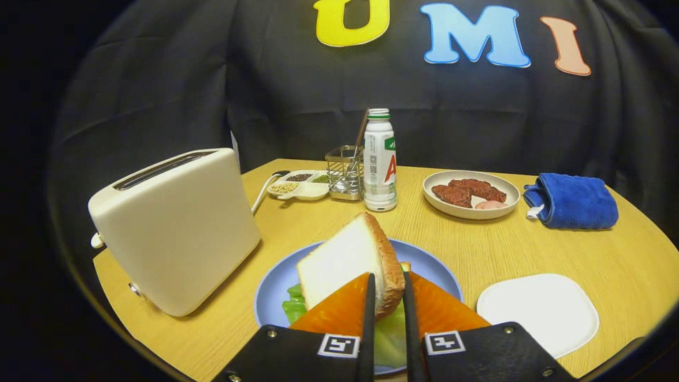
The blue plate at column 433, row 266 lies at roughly 22.6cm from the camera.
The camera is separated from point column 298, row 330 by 7.3cm.
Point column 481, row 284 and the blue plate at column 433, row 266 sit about 6.9cm from each other.
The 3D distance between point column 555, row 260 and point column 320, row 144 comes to 79.2cm.
